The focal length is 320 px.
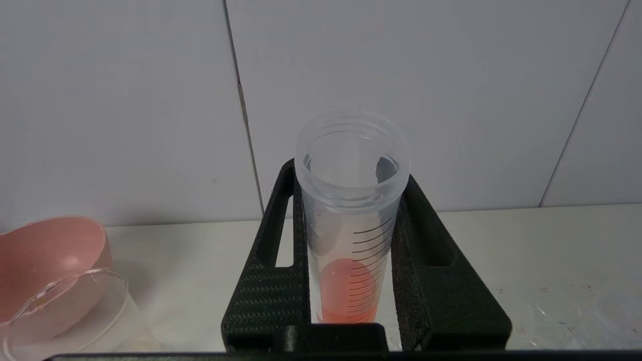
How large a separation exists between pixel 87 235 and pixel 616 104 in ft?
2.127

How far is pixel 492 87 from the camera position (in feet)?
1.200

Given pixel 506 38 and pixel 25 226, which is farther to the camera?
pixel 25 226

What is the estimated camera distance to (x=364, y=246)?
0.349 ft

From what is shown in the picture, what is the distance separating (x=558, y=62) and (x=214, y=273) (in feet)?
1.522

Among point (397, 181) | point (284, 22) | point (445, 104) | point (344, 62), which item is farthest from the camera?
point (445, 104)

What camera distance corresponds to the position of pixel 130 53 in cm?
34.1

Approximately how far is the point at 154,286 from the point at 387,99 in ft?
1.168

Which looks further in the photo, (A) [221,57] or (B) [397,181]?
(A) [221,57]

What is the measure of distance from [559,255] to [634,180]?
172 millimetres

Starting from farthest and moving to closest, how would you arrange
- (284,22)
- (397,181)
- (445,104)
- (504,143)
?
(504,143)
(445,104)
(284,22)
(397,181)

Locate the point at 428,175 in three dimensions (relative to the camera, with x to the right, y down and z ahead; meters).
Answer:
(0.148, -0.004, 0.433)

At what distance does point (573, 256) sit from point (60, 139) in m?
0.645

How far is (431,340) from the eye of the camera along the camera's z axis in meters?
0.063

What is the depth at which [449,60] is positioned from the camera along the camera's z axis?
1.140ft

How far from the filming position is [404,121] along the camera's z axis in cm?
38.9

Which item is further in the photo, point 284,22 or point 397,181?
point 284,22

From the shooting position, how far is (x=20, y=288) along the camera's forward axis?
36.7 cm

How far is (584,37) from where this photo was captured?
335mm

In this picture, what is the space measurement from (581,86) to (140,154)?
53.3 cm

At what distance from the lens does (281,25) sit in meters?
0.327

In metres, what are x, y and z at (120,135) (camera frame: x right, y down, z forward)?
(-0.241, -0.053, 0.393)

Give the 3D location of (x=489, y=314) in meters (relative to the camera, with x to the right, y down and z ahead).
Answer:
(0.035, 0.027, 0.065)
